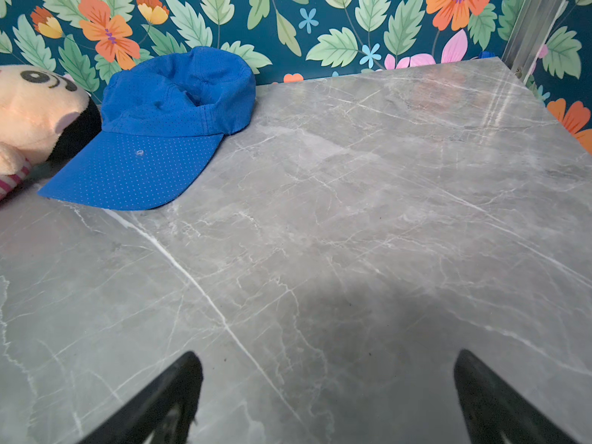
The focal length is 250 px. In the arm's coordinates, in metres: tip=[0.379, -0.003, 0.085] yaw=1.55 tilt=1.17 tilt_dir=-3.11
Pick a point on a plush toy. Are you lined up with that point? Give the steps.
Plush toy: pixel (27, 118)
Where the gripper would land if it went straight down: (335, 394)
Gap right in the picture ~ -0.304 m
Gap up in the picture ~ 0.222 m
Picture right, in the arm's axes = (cos(yaw), sin(yaw)) = (cos(1.55), sin(1.55)) = (0.021, 1.000)
Picture up, in the arm's axes = (-sin(yaw), cos(yaw)) = (-1.000, 0.021)
Move = gap right * picture right + gap up * picture up = -0.304 * (0.021, 1.000) + 0.222 * (-1.000, 0.021) = (-0.228, -0.299) m
Target = tip + move = (0.379, -0.003) + (-0.228, -0.299) = (0.151, -0.302) m
Length of the move = sqrt((-0.228)**2 + (-0.299)**2) = 0.376 m
Lined up (within 0.02 m)? 0.376 >= 0.02, so no
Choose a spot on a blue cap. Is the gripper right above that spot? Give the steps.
Blue cap: pixel (181, 101)
Where the gripper would land if it went straight down: (335, 394)
Gap right in the picture ~ -0.166 m
Gap up in the picture ~ 0.265 m
Picture right, in the arm's axes = (cos(yaw), sin(yaw)) = (cos(1.55), sin(1.55)) = (0.021, 1.000)
Picture up, in the arm's axes = (-sin(yaw), cos(yaw)) = (-1.000, 0.021)
Move = gap right * picture right + gap up * picture up = -0.166 * (0.021, 1.000) + 0.265 * (-1.000, 0.021) = (-0.268, -0.160) m
Target = tip + move = (0.379, -0.003) + (-0.268, -0.160) = (0.111, -0.163) m
Length of the move = sqrt((-0.268)**2 + (-0.160)**2) = 0.312 m
Lined up (within 0.02 m)? 0.312 >= 0.02, so no
